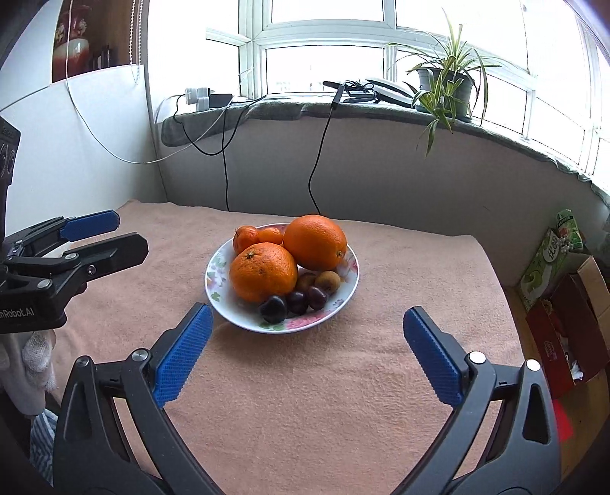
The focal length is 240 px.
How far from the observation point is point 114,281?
279 mm

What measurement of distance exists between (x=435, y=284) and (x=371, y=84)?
1.621 feet

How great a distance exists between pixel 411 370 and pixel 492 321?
13.7 centimetres

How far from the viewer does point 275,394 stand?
171 millimetres

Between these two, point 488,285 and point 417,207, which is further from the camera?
point 417,207

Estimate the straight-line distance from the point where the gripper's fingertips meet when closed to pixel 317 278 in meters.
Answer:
0.116

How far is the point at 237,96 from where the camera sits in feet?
3.430

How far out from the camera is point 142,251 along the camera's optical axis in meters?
0.111

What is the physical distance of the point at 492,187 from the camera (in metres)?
0.416

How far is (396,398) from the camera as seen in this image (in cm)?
16.1

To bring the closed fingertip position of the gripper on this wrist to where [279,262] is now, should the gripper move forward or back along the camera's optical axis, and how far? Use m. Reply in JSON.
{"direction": "forward", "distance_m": 0.103}

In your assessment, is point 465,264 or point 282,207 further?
point 282,207

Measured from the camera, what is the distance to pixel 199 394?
0.164 meters

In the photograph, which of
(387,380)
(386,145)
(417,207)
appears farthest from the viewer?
(417,207)

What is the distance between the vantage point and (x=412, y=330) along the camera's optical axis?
3.74 inches

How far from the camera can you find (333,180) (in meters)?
0.504

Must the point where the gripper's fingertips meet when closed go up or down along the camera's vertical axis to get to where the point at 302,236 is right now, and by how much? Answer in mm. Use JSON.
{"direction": "up", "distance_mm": 41}

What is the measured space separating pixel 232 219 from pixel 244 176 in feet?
0.569

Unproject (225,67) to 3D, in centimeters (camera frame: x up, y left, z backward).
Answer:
(84.3, 39.6, -86.4)

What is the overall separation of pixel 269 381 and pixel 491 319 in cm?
26.8

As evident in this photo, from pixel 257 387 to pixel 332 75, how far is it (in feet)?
4.347

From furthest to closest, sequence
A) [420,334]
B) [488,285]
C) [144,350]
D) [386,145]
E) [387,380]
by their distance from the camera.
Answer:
[386,145]
[488,285]
[387,380]
[420,334]
[144,350]

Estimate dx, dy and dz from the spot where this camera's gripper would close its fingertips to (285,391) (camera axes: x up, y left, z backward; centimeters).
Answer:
(-9.6, 2.0, -4.5)

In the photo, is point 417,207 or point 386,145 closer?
point 386,145

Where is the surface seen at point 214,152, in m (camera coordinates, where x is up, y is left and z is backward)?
(0.219, 0.231, -0.528)

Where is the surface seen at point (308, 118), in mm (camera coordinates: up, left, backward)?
(253, -4, -445)

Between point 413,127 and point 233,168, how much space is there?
0.425m
